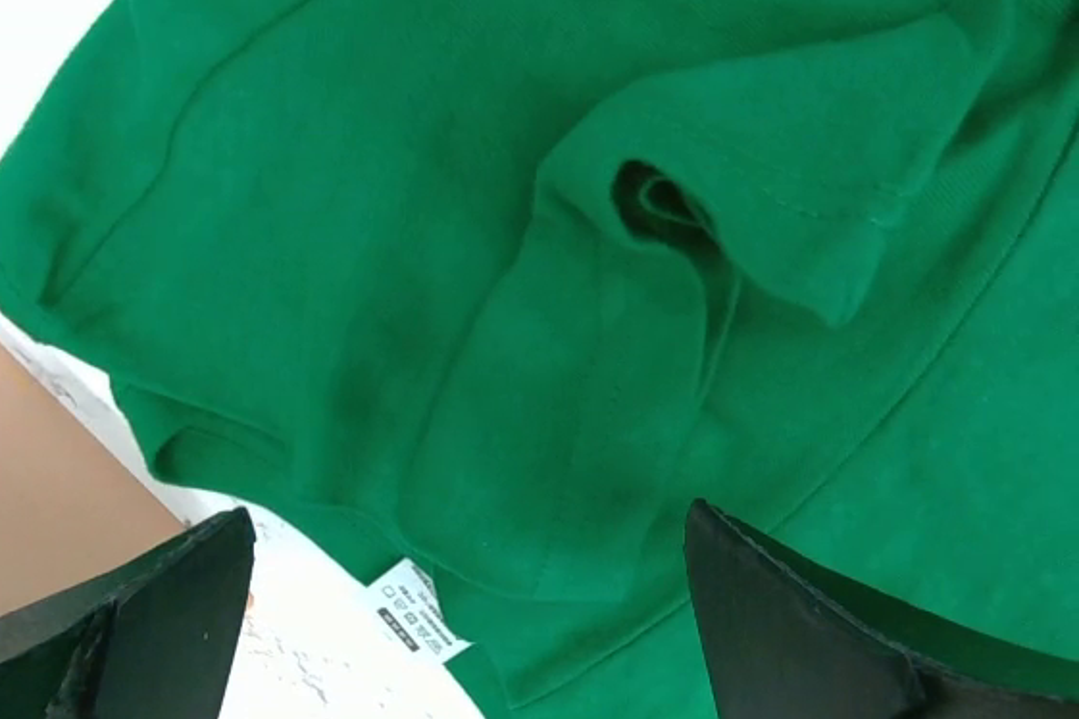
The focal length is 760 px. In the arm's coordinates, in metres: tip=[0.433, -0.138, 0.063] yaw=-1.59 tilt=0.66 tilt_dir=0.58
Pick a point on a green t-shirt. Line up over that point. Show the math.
Green t-shirt: pixel (474, 268)
Spot straight below the gripper: (531, 457)
Gap right in the picture ≈ -0.013 m
Gap up in the picture ≈ 0.046 m
Picture right, in the arm's axes = (cos(yaw), sin(yaw)) = (cos(-1.59), sin(-1.59)) = (-0.019, -1.000)
Picture up, in the arm's axes = (-sin(yaw), cos(yaw)) = (1.000, -0.019)
Move = gap right * picture right + gap up * picture up = -0.013 * (-0.019, -1.000) + 0.046 * (1.000, -0.019) = (0.046, 0.012) m
New position = tip + move = (0.433, -0.138) + (0.046, 0.012) = (0.479, -0.126) m
Distance to move = sqrt(0.046^2 + 0.012^2) = 0.048 m
Lined up already (within 0.02 m)? 0.048 >= 0.02, so no
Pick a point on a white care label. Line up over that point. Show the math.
White care label: pixel (401, 598)
Spot straight below the gripper: (531, 457)
Gap right in the picture ≈ -0.043 m
Gap up in the picture ≈ -0.054 m
Picture right, in the arm's axes = (cos(yaw), sin(yaw)) = (cos(-1.59), sin(-1.59)) = (-0.019, -1.000)
Picture up, in the arm's axes = (-sin(yaw), cos(yaw)) = (1.000, -0.019)
Move = gap right * picture right + gap up * picture up = -0.043 * (-0.019, -1.000) + (-0.054) * (1.000, -0.019) = (-0.053, 0.044) m
New position = tip + move = (0.433, -0.138) + (-0.053, 0.044) = (0.380, -0.094) m
Distance to move = sqrt((-0.053)^2 + 0.044^2) = 0.069 m
Lined up already (within 0.02 m)? 0.069 >= 0.02, so no
